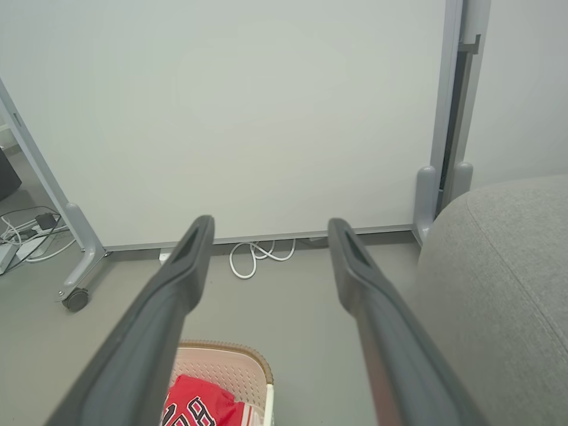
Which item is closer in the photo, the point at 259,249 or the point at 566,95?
the point at 566,95

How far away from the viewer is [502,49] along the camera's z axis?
1.758 feet

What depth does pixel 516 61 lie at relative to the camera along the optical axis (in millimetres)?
545

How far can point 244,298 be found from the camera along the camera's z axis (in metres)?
0.744

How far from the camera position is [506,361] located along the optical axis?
0.802ft

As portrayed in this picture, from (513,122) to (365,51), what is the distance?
1.158ft

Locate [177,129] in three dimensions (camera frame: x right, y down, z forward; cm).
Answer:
(-25.0, -19.6, 66.5)

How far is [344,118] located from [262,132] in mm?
183

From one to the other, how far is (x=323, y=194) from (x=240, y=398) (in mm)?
475

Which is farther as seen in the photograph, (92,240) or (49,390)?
(92,240)

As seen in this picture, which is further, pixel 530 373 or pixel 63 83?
pixel 63 83

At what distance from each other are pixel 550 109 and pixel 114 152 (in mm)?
986

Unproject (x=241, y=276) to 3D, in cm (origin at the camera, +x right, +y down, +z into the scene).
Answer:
(-12.0, 17.8, 81.4)

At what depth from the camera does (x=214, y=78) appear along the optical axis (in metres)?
0.598

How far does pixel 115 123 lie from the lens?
0.666 meters

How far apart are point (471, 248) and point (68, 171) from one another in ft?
2.987

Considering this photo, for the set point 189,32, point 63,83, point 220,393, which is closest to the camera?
point 220,393

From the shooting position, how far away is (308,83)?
23.40 inches

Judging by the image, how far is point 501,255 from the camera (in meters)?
0.297

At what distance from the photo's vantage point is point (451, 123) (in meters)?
0.627

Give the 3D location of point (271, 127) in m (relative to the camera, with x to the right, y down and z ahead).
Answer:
(-0.028, -0.193, 0.650)

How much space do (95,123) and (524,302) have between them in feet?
2.742

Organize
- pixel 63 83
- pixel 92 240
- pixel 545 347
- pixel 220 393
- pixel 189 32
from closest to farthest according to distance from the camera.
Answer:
pixel 545 347, pixel 220 393, pixel 189 32, pixel 63 83, pixel 92 240
